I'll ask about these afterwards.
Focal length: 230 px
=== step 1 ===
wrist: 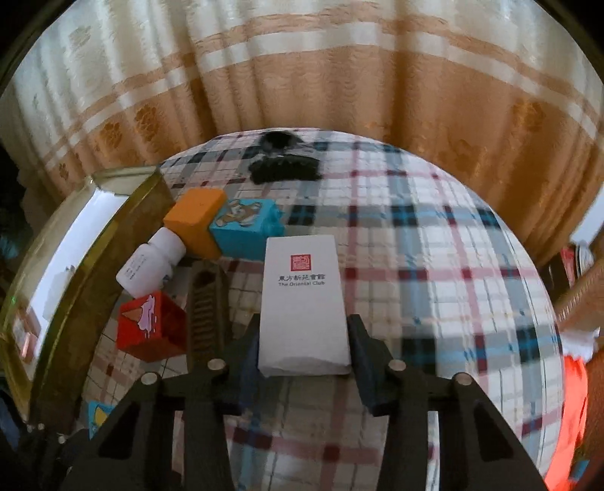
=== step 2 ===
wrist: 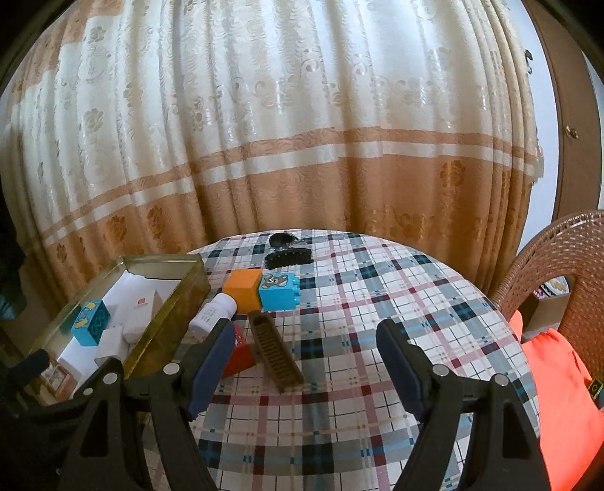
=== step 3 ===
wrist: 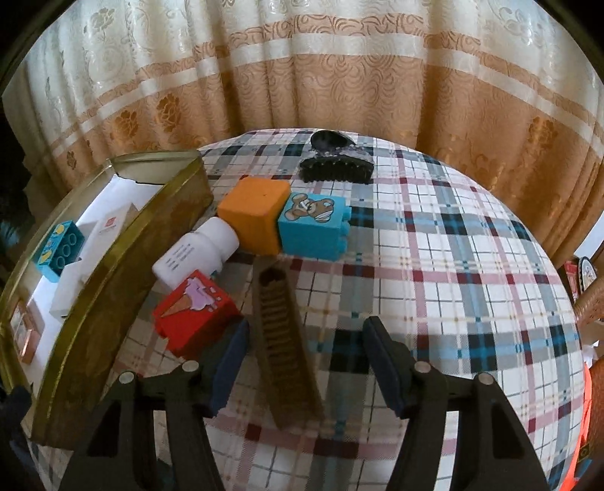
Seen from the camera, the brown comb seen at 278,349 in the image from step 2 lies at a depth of 197 mm.
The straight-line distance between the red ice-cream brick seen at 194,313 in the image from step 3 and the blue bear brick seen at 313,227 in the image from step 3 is 82 mm.
